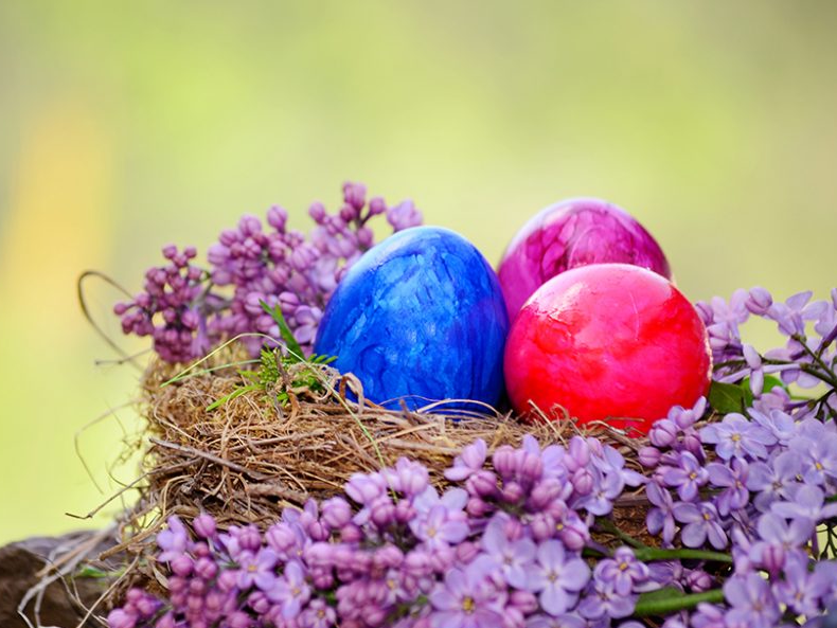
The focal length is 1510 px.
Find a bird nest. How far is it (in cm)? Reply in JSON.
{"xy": [305, 445], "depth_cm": 31.5}
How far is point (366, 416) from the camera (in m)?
0.318
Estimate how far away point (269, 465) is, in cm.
31.5
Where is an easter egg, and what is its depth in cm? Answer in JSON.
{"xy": [607, 347], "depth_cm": 32.8}
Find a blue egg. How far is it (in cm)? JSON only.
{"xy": [419, 322], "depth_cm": 34.3}
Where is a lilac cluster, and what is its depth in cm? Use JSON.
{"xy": [257, 277], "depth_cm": 39.3}
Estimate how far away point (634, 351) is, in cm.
32.7
